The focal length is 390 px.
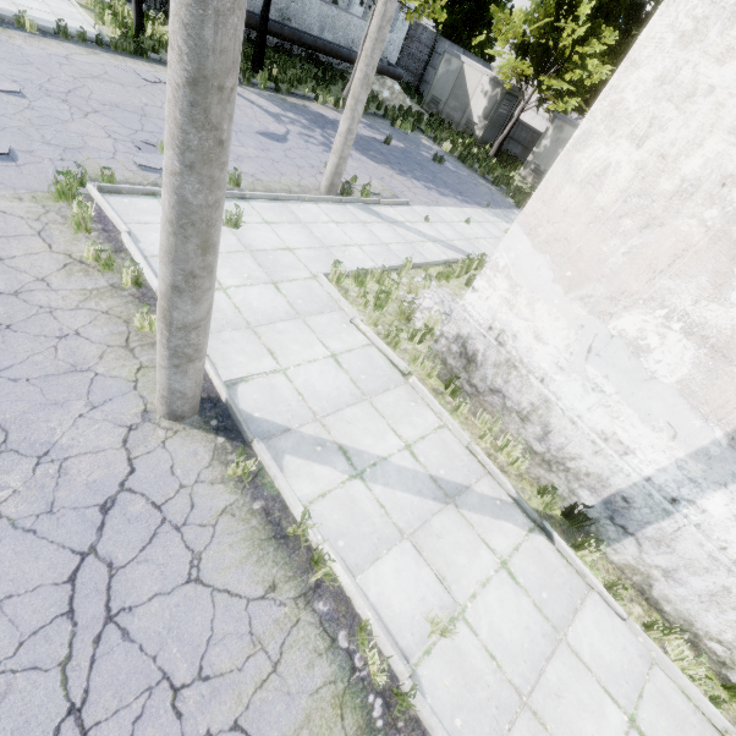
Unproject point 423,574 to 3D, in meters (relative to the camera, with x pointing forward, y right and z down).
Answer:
(4.58, 0.66, 2.44)

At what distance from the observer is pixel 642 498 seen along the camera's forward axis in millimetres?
5325

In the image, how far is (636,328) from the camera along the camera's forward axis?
4.92 meters

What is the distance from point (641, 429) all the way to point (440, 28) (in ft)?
126

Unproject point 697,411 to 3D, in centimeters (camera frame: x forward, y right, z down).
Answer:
(467, 391, 52)

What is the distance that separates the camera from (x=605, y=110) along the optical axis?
4.63 meters

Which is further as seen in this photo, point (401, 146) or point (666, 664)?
point (401, 146)

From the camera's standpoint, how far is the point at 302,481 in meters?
4.88

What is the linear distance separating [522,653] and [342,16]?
3134 centimetres

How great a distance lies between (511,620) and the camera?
4.66 metres

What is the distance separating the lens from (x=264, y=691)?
336 cm

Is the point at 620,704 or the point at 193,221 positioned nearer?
the point at 193,221

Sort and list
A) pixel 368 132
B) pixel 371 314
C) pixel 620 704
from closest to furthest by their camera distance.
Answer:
pixel 620 704
pixel 371 314
pixel 368 132

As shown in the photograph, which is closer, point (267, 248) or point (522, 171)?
point (267, 248)

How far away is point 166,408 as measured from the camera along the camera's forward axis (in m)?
4.62

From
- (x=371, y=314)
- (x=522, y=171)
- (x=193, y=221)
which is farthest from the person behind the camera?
(x=522, y=171)

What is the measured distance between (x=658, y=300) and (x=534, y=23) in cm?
2188

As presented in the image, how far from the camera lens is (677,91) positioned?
4.16m

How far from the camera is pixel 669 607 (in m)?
5.40

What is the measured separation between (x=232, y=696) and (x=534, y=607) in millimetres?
3652

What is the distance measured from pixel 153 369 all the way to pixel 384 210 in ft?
29.7

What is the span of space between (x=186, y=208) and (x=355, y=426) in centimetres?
370

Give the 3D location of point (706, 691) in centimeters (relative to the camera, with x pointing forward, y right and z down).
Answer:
(487, 425, 407)
